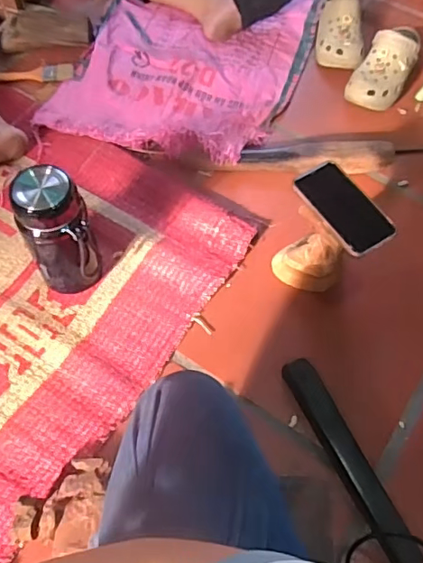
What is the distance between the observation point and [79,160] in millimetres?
967

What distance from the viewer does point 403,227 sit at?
886 mm

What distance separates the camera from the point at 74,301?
842mm

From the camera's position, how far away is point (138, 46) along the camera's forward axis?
3.652 ft

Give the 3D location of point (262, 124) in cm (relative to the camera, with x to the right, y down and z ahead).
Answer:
(9.8, -30.2, 100.8)

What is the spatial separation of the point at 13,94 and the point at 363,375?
847mm

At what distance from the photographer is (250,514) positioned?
1.629 ft

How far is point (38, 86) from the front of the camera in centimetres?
105.4

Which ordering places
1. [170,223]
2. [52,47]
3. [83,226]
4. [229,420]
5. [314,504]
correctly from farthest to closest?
[52,47] > [170,223] > [83,226] > [314,504] > [229,420]

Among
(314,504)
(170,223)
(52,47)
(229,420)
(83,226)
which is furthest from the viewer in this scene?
(52,47)

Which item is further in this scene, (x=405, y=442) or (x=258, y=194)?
(x=258, y=194)

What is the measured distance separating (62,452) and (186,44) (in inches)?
33.80

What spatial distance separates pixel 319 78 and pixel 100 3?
1.742ft

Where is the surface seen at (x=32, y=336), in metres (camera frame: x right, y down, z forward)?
(-0.279, 0.087, 0.801)

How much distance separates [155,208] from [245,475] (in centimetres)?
55.6

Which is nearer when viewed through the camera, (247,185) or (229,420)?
(229,420)

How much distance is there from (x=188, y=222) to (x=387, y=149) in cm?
37.8

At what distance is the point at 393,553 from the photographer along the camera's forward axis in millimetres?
640

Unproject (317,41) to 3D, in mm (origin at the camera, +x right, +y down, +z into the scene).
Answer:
(223, -502, 1094)

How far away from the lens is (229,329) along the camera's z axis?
0.811 m

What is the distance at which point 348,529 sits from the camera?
66.5 cm

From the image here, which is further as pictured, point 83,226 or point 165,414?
point 83,226

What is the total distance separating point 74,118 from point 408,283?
68.7 cm
